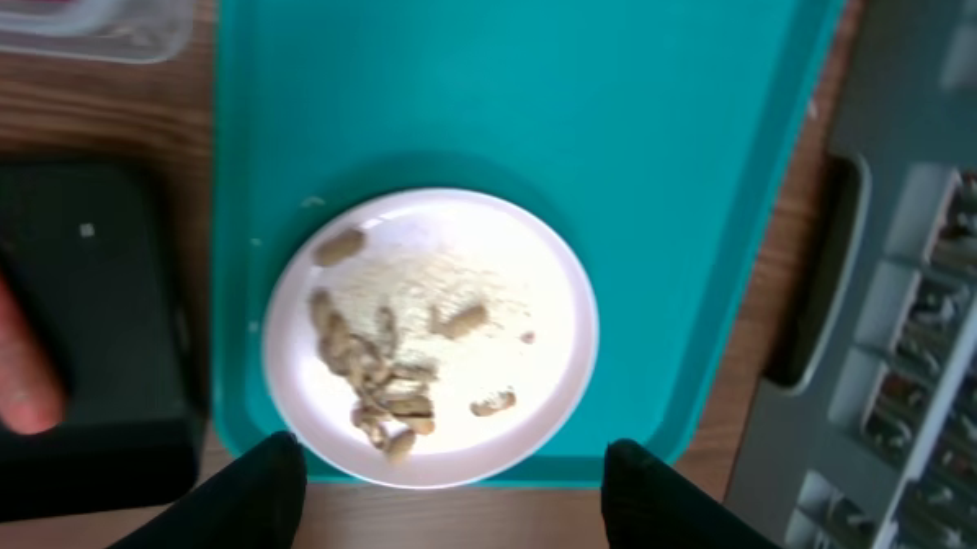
Question: Estimate from the photo: is the white bowl located at 415,221 more than 0.43 m from the gripper's fingertips in a straight line?
Answer: no

Question: State which way the carrot located at 20,379 must move sideways for it to be horizontally centred in the photo.
Answer: right

Question: If the robot picked up the carrot located at 20,379 and carried it over to the white bowl located at 415,221, would it move up or down in the image?
Answer: up

